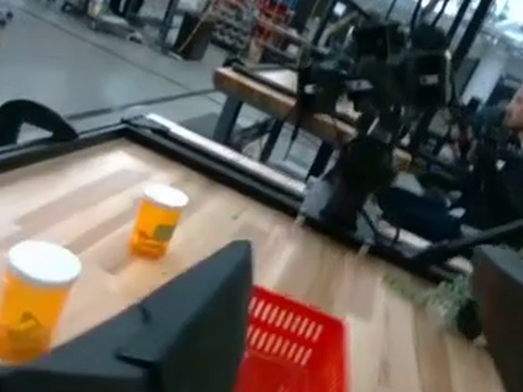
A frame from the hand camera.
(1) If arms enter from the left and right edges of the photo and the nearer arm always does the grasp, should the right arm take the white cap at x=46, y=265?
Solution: No.
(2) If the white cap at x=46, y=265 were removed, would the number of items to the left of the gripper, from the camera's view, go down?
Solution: Yes.
